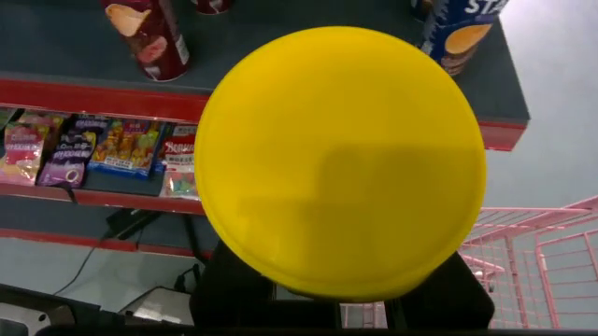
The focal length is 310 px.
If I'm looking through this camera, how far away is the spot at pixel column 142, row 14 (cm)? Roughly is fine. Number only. 32
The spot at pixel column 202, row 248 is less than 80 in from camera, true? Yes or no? yes
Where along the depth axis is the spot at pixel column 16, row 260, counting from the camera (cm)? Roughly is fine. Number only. 120
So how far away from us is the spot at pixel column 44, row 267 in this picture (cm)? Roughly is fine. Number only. 119
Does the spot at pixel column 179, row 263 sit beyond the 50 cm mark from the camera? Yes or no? yes
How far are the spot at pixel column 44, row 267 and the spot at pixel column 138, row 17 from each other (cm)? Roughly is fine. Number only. 130
